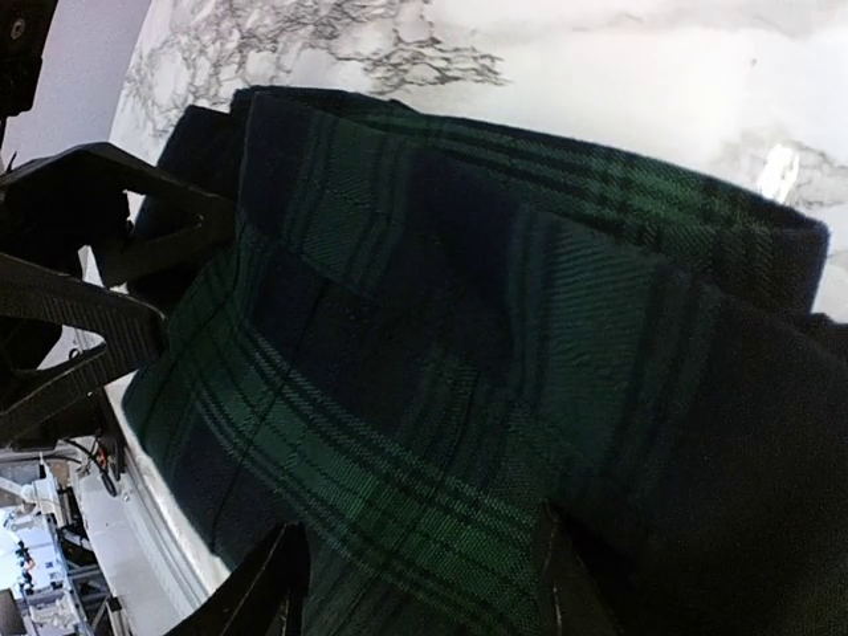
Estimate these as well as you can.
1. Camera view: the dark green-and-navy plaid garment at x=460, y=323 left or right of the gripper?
Right
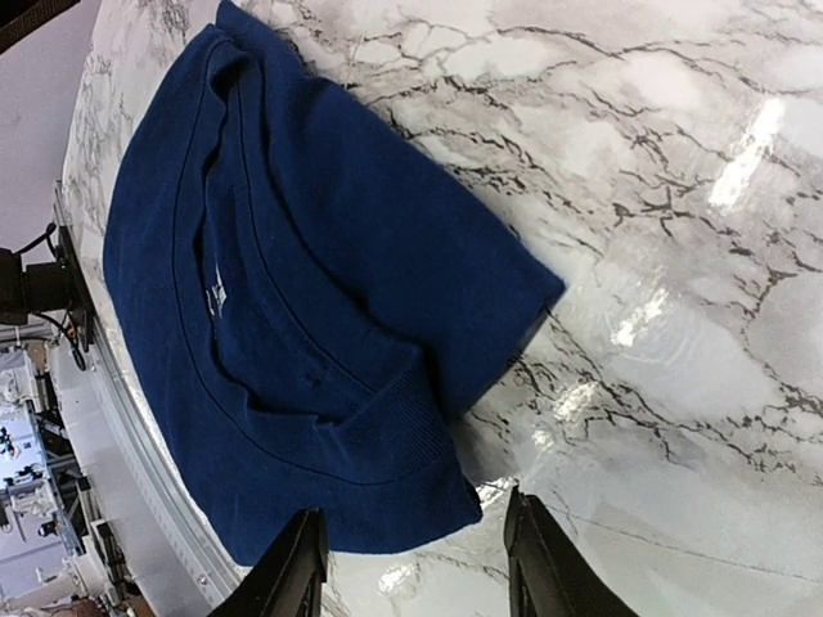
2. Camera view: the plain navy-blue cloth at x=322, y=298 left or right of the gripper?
Left
